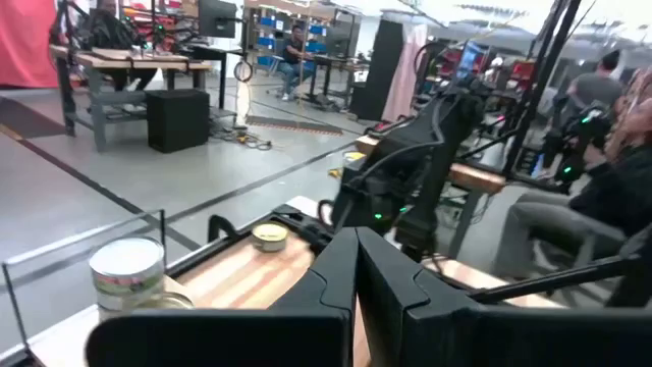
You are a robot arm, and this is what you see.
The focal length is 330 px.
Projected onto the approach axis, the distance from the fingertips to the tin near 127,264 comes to 26.3 cm.
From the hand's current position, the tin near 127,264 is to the left.
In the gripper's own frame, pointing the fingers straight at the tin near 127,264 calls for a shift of 26.8 cm left and 18.2 cm down.
